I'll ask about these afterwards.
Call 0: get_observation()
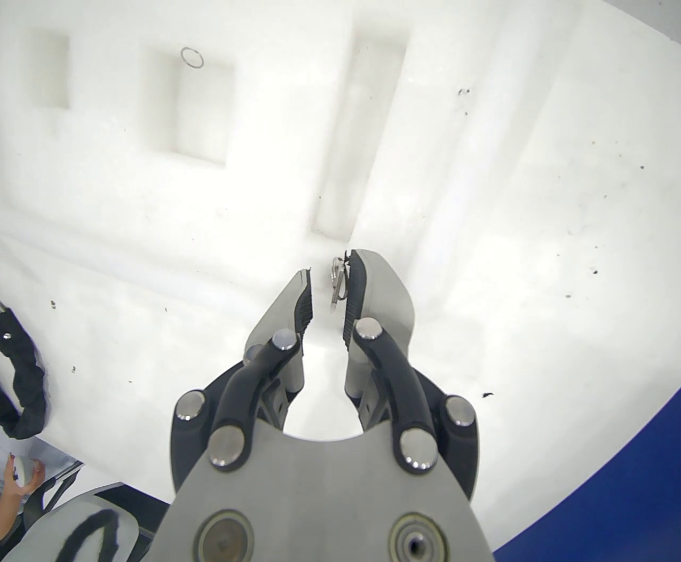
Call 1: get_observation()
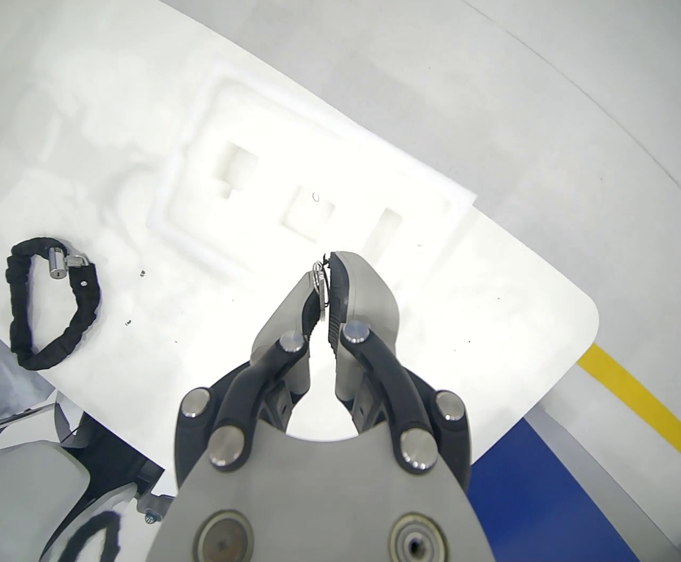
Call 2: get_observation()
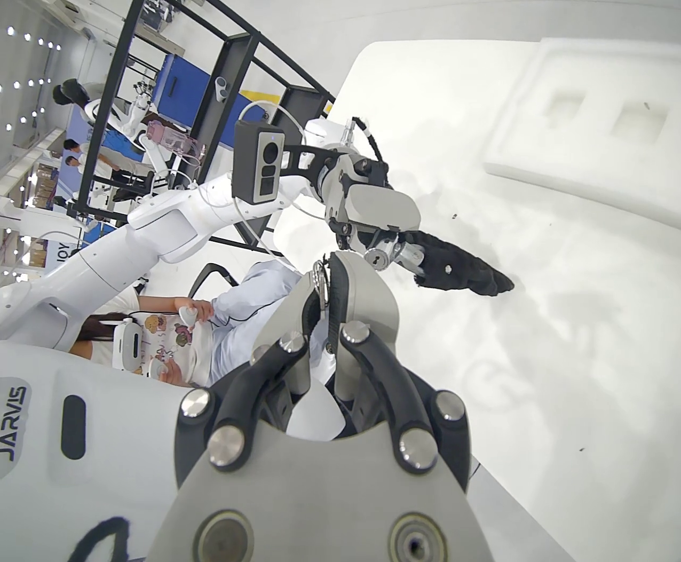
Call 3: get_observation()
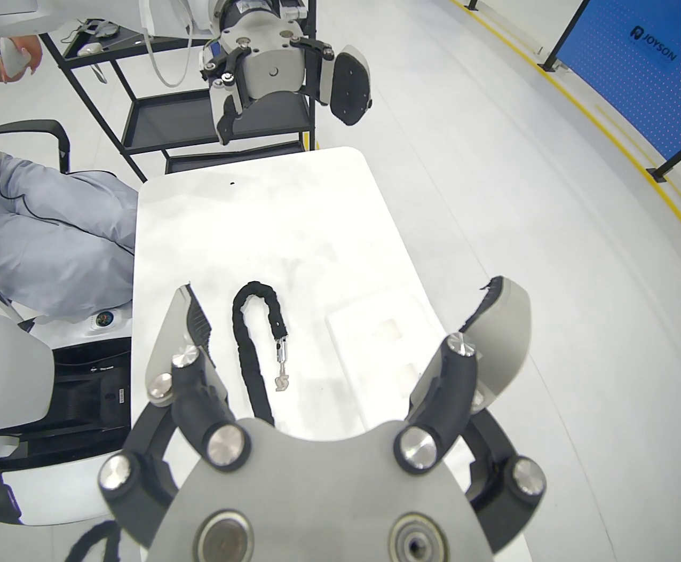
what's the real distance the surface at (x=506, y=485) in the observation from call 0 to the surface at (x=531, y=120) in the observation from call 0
12.0 in
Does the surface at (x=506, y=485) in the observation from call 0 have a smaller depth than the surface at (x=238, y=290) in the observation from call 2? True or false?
true
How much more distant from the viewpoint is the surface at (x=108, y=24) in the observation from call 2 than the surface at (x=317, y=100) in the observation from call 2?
89.1 in
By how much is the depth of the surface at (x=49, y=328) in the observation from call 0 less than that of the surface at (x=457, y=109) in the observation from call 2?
8.5 in
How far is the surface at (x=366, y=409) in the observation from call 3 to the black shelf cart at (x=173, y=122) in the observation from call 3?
51.9 in
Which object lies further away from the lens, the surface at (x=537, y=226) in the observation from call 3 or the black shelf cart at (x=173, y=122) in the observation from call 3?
the surface at (x=537, y=226) in the observation from call 3
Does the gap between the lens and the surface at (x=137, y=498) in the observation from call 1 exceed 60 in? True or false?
false
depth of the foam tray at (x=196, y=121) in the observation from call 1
10.1 in
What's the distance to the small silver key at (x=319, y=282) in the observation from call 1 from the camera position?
4.4 in
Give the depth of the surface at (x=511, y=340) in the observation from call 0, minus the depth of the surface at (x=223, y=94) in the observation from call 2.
-30.1 in
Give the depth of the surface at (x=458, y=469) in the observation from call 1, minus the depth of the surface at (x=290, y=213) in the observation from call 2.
-26.9 in
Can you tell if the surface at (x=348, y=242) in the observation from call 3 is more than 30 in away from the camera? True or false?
false
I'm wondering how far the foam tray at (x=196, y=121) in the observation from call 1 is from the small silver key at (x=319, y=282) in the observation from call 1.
10.7 in
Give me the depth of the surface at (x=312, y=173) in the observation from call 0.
4.9 in
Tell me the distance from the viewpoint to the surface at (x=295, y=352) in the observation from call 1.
3.2 in
